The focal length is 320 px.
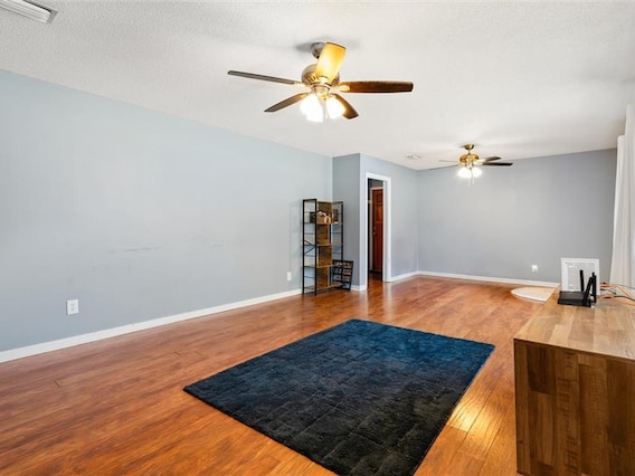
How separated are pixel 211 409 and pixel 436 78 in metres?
3.06

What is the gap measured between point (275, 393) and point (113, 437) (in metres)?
0.93

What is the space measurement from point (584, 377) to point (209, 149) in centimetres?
414

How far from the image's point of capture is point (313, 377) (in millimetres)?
2428

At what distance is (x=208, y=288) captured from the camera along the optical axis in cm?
416

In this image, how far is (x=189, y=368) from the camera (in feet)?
8.59

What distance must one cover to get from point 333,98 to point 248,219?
8.56 ft

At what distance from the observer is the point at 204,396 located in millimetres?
2164

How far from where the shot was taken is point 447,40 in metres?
2.20

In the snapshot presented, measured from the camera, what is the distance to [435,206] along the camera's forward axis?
23.5ft

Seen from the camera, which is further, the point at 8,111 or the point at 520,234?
the point at 520,234

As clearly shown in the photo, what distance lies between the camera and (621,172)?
10.4 ft

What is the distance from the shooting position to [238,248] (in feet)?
14.8

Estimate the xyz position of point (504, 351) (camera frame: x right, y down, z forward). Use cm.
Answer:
(169, 102, 288)

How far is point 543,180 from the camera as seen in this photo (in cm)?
588

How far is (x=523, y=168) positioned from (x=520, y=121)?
8.60ft

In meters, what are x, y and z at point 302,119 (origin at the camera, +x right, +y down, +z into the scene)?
(-0.18, -1.43, 3.87)

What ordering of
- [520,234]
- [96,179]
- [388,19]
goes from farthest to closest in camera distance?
1. [520,234]
2. [96,179]
3. [388,19]

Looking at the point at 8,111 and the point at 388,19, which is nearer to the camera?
the point at 388,19

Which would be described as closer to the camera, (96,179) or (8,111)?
(8,111)

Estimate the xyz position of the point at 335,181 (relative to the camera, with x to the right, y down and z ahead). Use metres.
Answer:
(0.35, -1.05, 5.96)

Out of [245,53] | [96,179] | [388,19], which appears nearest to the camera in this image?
[388,19]

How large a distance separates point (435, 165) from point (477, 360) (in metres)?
4.98
